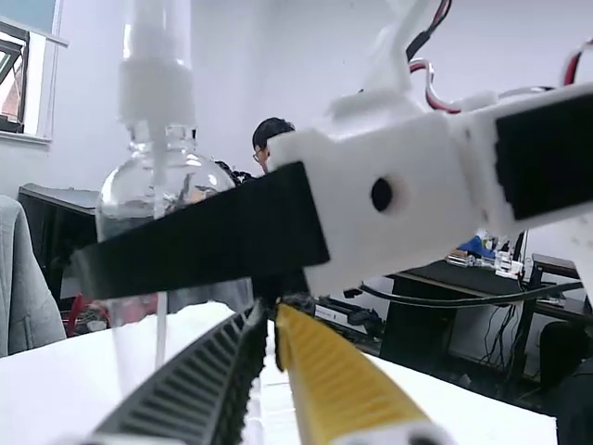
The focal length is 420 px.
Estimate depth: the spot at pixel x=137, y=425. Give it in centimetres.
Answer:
8.0 centimetres
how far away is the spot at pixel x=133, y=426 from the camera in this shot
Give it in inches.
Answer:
3.1 inches
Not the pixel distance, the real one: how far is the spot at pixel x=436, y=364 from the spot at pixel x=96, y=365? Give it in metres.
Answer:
1.466 metres
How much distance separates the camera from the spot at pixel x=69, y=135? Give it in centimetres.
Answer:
213.6 centimetres
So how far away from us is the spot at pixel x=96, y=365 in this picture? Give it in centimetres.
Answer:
48.5 centimetres
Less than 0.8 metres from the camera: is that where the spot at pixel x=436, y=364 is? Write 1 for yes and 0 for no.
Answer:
0
